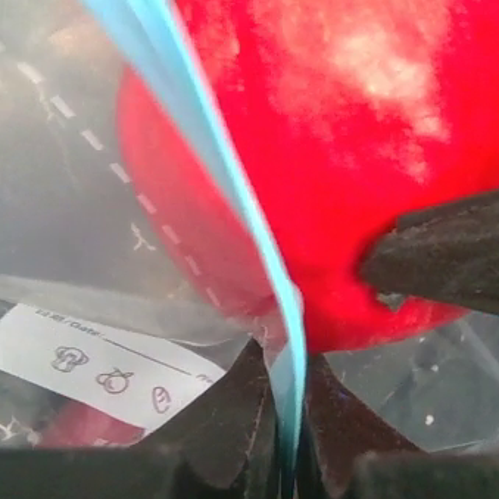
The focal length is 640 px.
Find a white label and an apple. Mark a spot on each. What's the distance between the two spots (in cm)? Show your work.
White label: at (102, 365), depth ≈ 28.6 cm
Apple: at (343, 109), depth ≈ 8.6 cm
Gap in the image plane ≈ 11.5 cm
Depth gap = 28.6 − 8.6 = 20.0 cm
Distance = √(gap in the image plane² + depth gap²) = √(11.5² + 20.0²) = 23.1 cm
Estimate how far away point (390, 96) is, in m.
0.087
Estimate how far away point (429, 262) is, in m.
0.085
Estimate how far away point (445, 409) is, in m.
0.370
